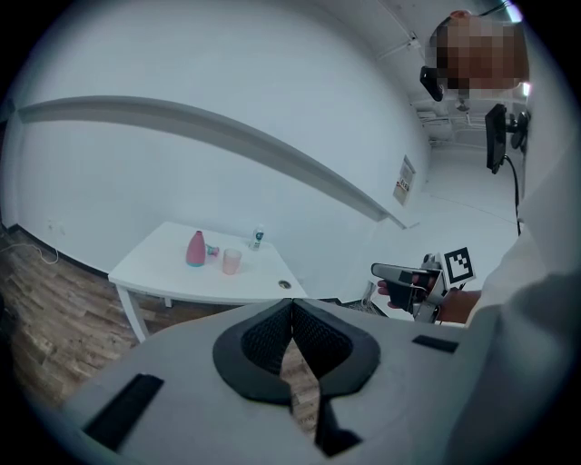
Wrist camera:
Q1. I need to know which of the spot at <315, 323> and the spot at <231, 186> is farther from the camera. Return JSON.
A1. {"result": "spot at <231, 186>"}

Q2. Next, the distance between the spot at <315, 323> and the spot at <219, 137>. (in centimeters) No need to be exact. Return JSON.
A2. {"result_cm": 109}

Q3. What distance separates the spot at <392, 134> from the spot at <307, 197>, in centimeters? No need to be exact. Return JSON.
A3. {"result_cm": 122}

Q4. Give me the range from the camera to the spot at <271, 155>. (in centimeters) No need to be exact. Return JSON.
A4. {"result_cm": 92}

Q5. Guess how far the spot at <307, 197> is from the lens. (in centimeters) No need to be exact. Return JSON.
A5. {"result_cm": 115}

